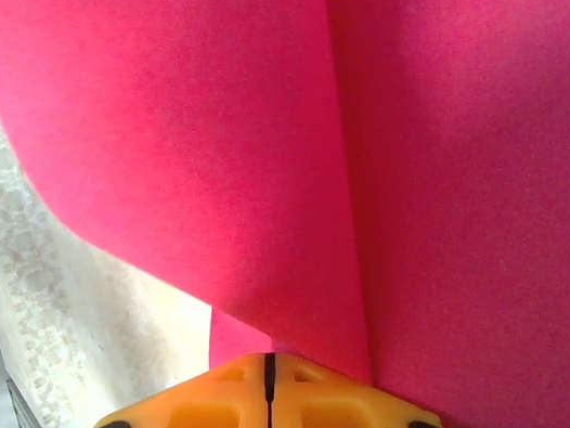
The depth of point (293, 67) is 0.07 m.
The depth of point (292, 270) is 0.08 m.
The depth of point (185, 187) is 0.07 m.
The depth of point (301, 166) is 0.07 m.
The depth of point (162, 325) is 0.14 m.
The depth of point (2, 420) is 0.58 m.
